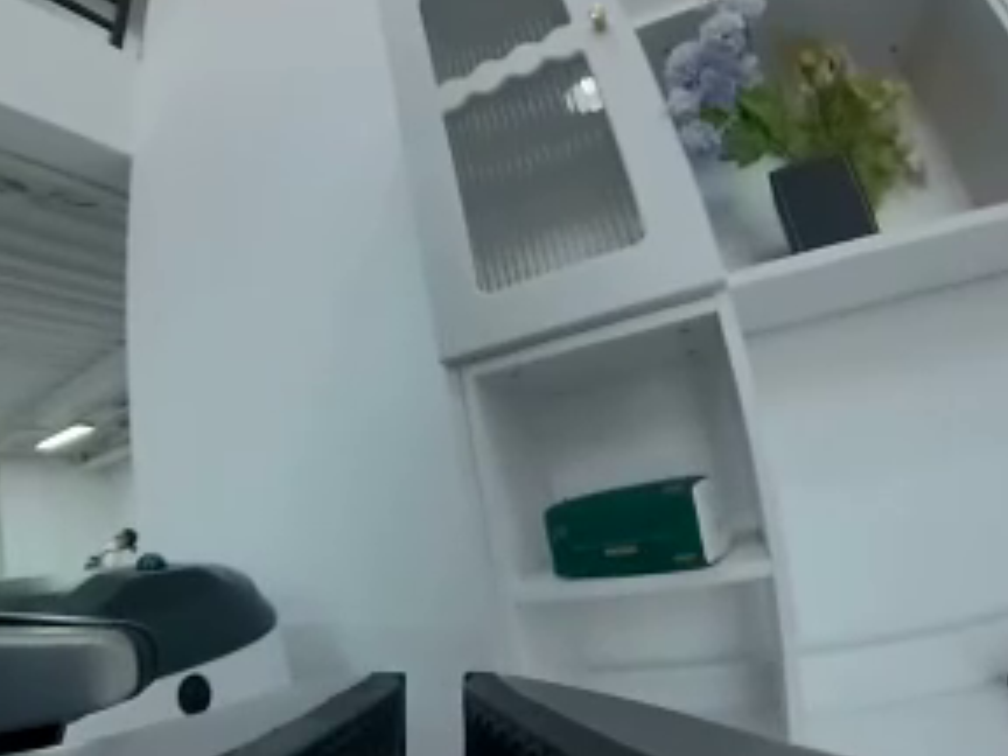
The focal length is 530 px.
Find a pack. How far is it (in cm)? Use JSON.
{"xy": [638, 530], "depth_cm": 46.8}
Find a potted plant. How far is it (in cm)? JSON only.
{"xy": [817, 145], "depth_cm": 45.5}
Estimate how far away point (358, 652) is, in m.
0.90
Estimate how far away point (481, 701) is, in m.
0.10
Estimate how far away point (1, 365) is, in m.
3.23
